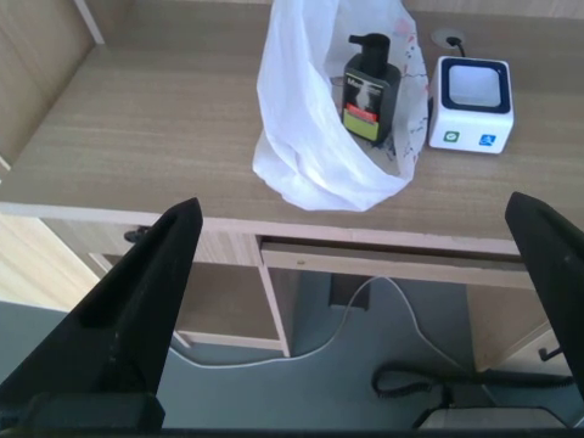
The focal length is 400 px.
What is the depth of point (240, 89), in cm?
58.0
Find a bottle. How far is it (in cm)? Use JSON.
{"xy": [372, 77], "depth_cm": 44.4}
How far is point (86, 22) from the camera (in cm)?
60.6
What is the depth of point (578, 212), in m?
0.466
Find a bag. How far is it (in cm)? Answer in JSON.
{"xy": [330, 174], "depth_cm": 39.6}
